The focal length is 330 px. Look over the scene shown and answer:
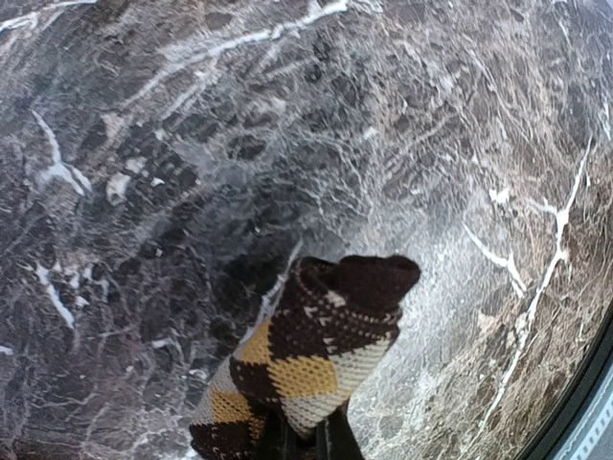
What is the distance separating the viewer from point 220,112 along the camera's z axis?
0.160m

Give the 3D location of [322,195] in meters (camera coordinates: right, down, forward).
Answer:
(0.012, -0.018, 0.165)

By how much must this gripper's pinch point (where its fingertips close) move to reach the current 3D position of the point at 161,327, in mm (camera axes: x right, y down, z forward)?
(-71, -4, 60)

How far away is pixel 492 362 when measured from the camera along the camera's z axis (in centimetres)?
17.6

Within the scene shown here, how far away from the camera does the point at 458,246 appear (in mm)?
175

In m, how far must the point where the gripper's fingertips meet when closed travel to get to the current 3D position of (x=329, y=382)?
0.028

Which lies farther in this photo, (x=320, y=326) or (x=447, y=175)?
(x=447, y=175)

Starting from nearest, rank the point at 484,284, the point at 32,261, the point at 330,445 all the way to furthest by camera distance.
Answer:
1. the point at 330,445
2. the point at 32,261
3. the point at 484,284

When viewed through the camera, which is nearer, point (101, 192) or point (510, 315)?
point (101, 192)

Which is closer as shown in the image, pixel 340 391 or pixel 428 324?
pixel 340 391

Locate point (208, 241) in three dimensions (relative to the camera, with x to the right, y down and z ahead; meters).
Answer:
(-0.044, 0.005, 0.156)

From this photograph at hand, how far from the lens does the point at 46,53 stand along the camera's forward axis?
0.146m

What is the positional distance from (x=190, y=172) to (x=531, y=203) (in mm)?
215

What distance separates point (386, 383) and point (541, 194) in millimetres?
167

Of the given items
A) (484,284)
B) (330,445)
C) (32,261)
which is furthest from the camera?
(484,284)

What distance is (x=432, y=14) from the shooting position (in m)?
0.184

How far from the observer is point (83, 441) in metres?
0.138

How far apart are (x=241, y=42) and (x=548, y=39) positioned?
0.272 m

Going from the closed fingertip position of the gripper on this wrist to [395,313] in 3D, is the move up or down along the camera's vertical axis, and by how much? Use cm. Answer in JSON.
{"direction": "up", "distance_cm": 3.3}

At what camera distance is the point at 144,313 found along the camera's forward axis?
0.150 metres

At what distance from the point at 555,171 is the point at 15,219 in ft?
1.181

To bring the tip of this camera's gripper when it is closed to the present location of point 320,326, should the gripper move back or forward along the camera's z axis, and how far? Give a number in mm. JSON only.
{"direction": "back", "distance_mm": 23}

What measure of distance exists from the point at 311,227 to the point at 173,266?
71 millimetres

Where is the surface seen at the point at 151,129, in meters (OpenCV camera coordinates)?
(-0.077, -0.053, 0.155)

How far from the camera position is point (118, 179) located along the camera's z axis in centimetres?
15.1

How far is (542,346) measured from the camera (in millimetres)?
183

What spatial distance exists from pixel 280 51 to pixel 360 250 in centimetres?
11.9
